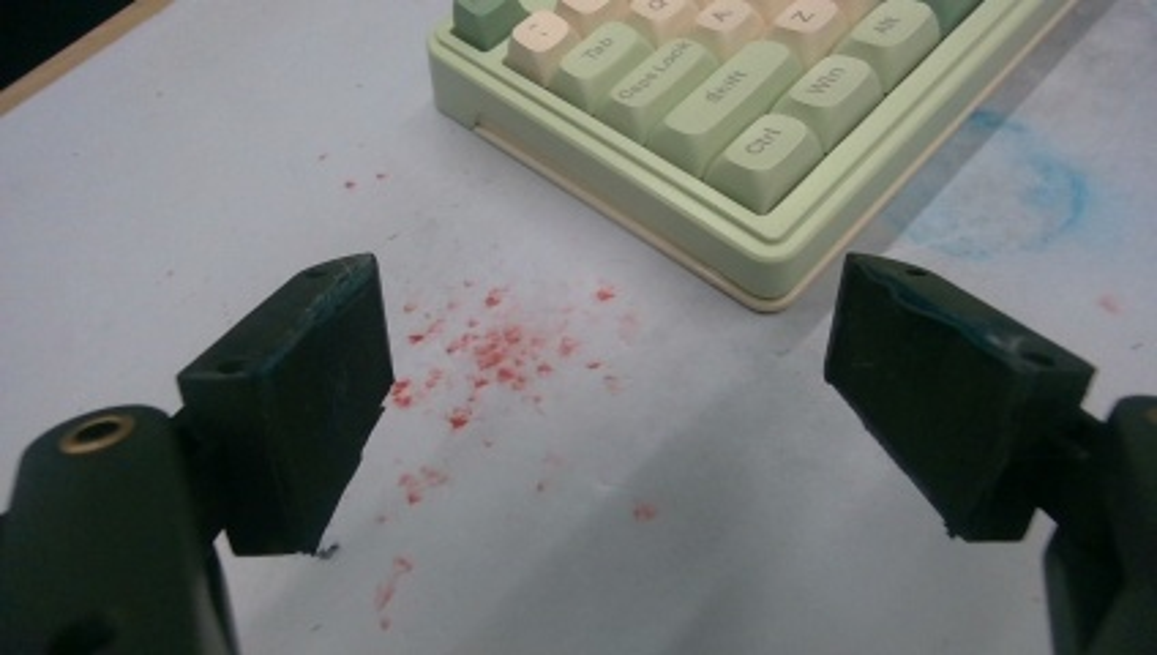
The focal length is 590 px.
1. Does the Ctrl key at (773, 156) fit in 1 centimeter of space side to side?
No
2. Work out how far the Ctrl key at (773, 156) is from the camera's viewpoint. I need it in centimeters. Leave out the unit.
13.2
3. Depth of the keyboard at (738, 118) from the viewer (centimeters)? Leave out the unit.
14.2
